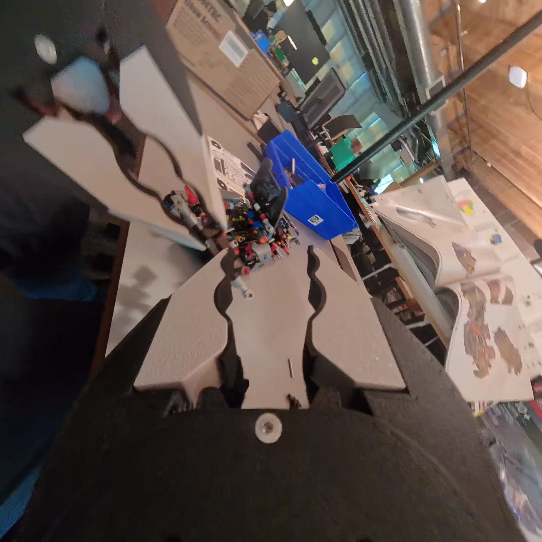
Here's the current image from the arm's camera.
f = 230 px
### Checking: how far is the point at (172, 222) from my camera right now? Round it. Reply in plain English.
0.14 m or so.

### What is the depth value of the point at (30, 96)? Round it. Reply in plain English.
The point at (30, 96) sits about 0.09 m away.

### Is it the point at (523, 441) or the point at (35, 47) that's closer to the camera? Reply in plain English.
The nearer one is the point at (35, 47).

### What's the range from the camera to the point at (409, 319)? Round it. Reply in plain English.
Somewhere near 1.28 m.

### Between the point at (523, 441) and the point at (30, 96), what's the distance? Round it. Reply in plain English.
About 0.78 m apart.

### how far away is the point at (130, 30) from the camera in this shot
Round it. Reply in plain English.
Looks like 0.10 m.

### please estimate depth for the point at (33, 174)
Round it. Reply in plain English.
The camera is 0.30 m from the point at (33, 174).

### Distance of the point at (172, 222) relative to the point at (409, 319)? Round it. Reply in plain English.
About 1.44 m, straight-line.

